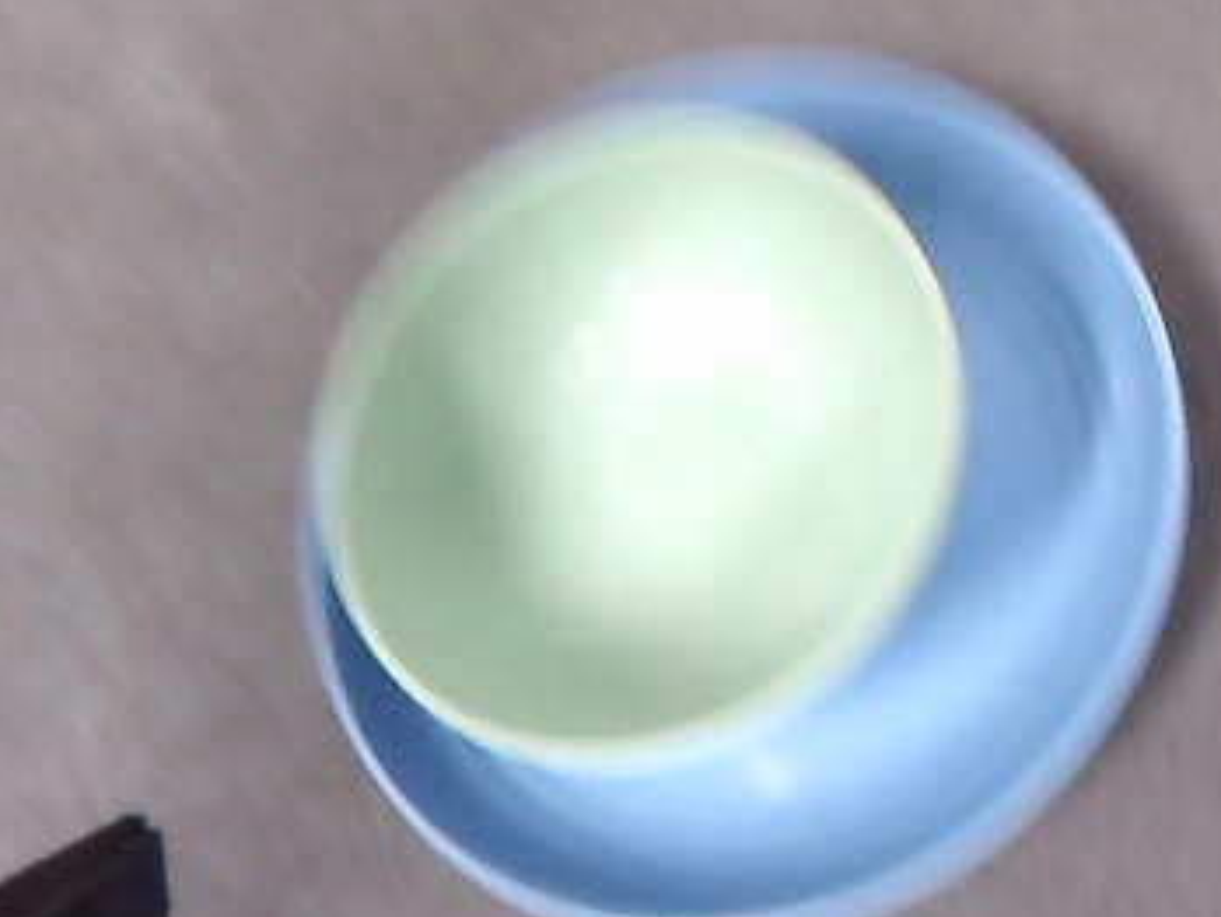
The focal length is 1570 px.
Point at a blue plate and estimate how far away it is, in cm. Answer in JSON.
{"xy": [788, 838], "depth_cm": 33.6}
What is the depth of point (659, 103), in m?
0.403
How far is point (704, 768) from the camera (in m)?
0.350
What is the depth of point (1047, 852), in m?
0.324
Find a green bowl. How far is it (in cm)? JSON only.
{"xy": [638, 428], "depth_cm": 36.5}
